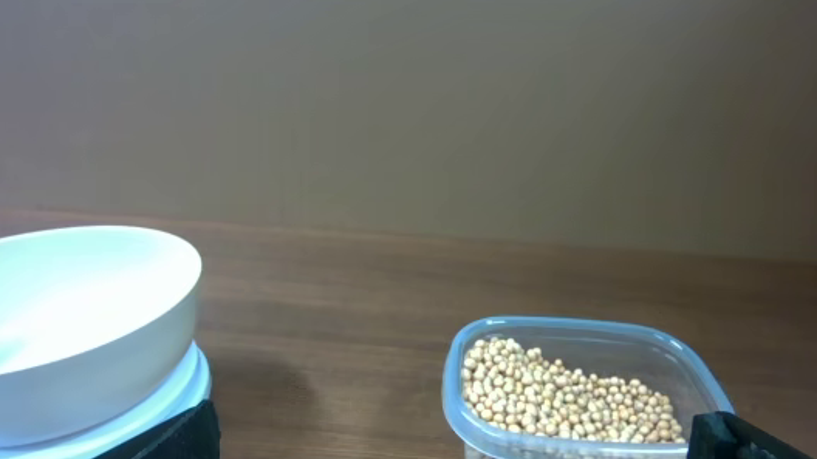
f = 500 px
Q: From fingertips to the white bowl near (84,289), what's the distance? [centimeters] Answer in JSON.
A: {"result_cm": 37.4}
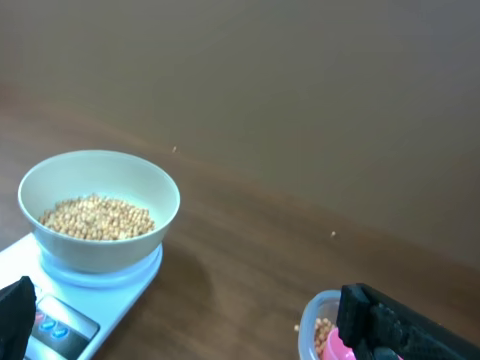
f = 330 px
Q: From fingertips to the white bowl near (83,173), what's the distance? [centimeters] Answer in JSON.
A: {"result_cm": 34.8}
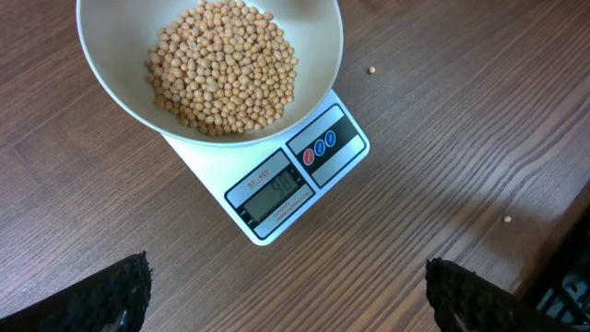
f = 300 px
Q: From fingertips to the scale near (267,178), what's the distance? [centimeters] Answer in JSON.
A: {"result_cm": 17.9}
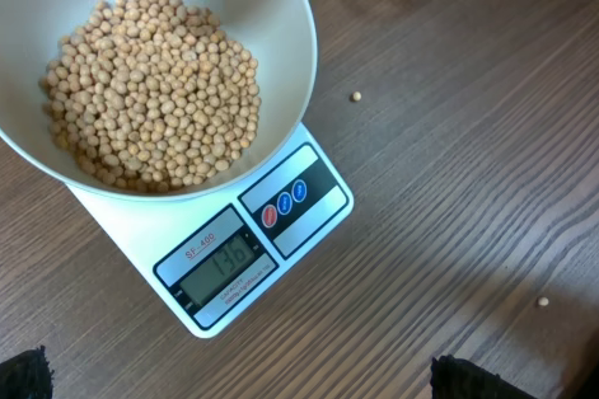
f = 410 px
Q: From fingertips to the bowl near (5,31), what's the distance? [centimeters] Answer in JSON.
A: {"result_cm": 21.2}
